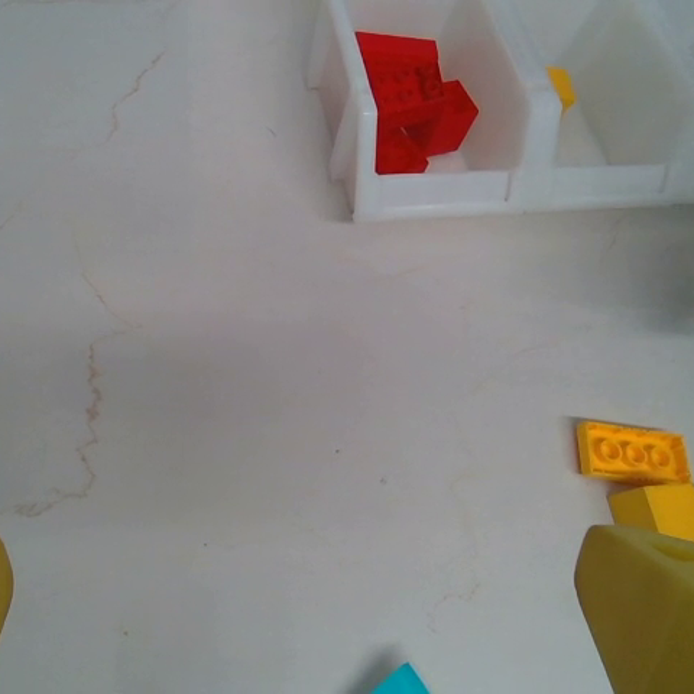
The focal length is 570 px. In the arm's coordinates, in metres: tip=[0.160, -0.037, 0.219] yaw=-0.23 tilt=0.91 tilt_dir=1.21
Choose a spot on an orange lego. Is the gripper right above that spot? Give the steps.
Orange lego: pixel (620, 454)
Spot straight below the gripper: (225, 599)
Offset right in the image ≈ 0.226 m
Offset up in the image ≈ 0.074 m
Image right, in the arm's axes = (cos(yaw), sin(yaw)) = (cos(-0.23), sin(-0.23)) = (0.974, -0.228)
Image up, in the arm's axes = (-sin(yaw), cos(yaw)) = (0.228, 0.974)
Move = offset right × image right + offset up × image up = 0.226 × (0.974, -0.228) + 0.074 × (0.228, 0.974) = (0.237, 0.021) m
New position = tip + move = (0.160, -0.037) + (0.237, 0.021) = (0.397, -0.016) m
Distance to move = √(0.237² + 0.021²) = 0.238 m
Lined up (within 0.02 m)? 0.238 ≥ 0.02, so no
